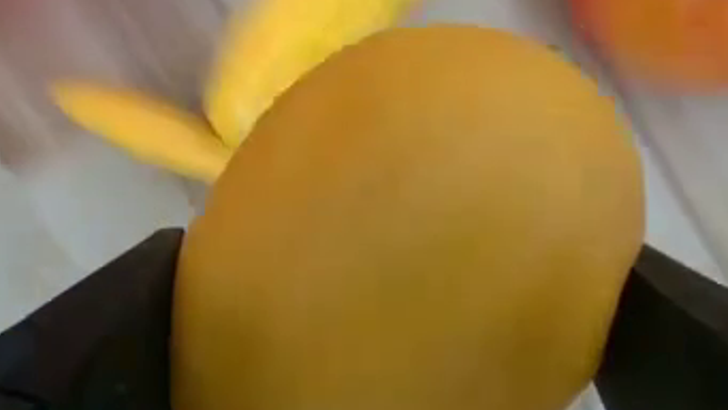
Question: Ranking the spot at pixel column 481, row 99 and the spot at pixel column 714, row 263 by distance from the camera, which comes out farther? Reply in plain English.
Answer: The more distant is the spot at pixel column 714, row 263.

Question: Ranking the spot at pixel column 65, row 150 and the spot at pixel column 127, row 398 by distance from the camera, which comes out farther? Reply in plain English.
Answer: The more distant is the spot at pixel column 65, row 150.

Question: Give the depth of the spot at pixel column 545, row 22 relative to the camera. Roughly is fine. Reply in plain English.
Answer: About 8 inches.

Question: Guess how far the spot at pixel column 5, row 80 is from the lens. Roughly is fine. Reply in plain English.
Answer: Depth: 7 inches.

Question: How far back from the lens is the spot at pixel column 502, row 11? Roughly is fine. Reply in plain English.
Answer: About 7 inches.

